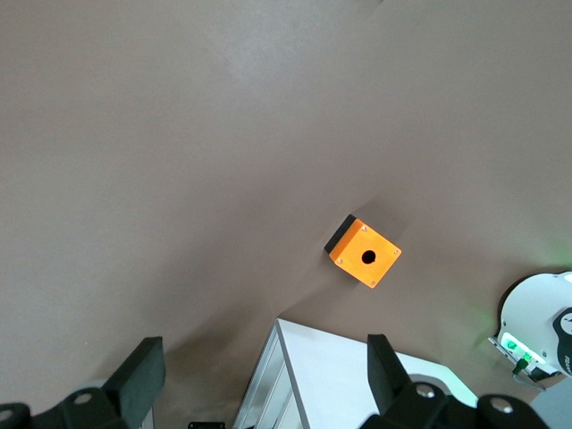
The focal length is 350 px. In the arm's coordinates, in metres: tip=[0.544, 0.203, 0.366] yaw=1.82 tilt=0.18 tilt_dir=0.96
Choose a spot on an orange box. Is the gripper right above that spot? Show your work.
Orange box: at (358, 249)
Going straight down, the gripper lands at: (249, 196)
Error right in the picture: about 0.152 m
Error up in the picture: about -0.074 m
Picture right, in the arm's axes = (cos(yaw), sin(yaw)) = (cos(1.82), sin(1.82)) = (-0.247, 0.969)
Picture up, in the arm's axes = (-sin(yaw), cos(yaw)) = (-0.969, -0.247)
Move = error right * picture right + error up * picture up = 0.152 * (-0.247, 0.969) + (-0.074) * (-0.969, -0.247) = (0.034, 0.166) m
Goal = tip + move = (0.544, 0.203) + (0.034, 0.166) = (0.578, 0.369) m
Distance to move = sqrt(0.034^2 + 0.166^2) = 0.169 m
Lined up (within 0.02 m)? 0.169 >= 0.02, so no
